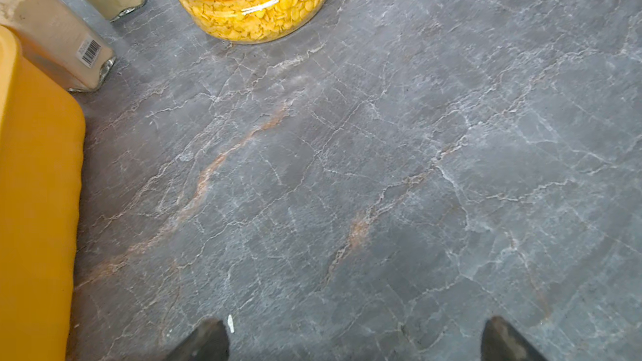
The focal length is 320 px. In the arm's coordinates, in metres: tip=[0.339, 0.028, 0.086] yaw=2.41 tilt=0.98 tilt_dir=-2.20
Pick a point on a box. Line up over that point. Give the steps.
Box: pixel (23, 214)
Where the gripper would land: (377, 337)
Offset right in the picture: about -0.182 m
Offset up in the picture: about 0.052 m
Picture right, in the arm's axes = (cos(yaw), sin(yaw)) = (cos(2.41), sin(2.41)) = (-0.744, 0.668)
Picture up, in the arm's axes = (-sin(yaw), cos(yaw)) = (-0.668, -0.744)
Move = offset right * picture right + offset up * picture up = -0.182 * (-0.744, 0.668) + 0.052 * (-0.668, -0.744) = (0.101, -0.160) m
New position = tip + move = (0.339, 0.028) + (0.101, -0.160) = (0.440, -0.132) m
Length of the move = sqrt(0.101^2 + (-0.160)^2) = 0.189 m
Lined up before moving (within 0.02 m)? 0.189 >= 0.02, so no
